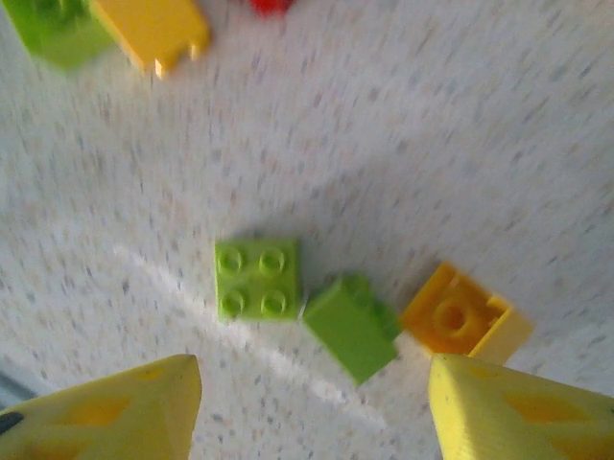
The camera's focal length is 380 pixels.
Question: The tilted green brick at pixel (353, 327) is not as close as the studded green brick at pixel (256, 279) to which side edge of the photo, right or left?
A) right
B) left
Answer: B) left

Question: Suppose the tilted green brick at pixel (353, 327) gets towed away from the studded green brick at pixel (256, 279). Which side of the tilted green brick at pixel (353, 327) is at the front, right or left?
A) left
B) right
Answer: B) right

